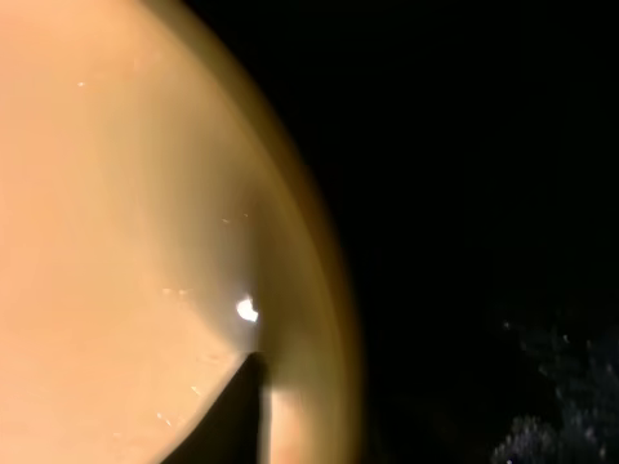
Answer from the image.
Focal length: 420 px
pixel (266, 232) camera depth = 8.8 cm
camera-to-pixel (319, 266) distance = 9.1 cm
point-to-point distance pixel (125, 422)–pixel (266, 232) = 6.8 cm
